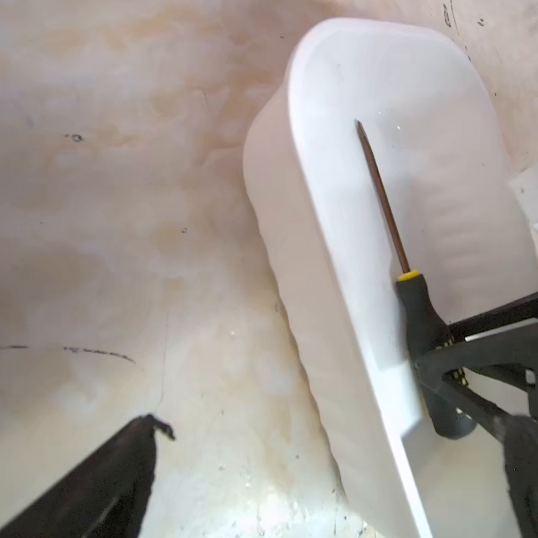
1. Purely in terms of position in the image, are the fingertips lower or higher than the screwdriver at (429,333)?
lower
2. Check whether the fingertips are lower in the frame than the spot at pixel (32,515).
no
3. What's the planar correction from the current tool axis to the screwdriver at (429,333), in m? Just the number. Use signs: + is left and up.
(-0.064, -0.065)
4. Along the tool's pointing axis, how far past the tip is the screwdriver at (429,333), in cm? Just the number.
10.9
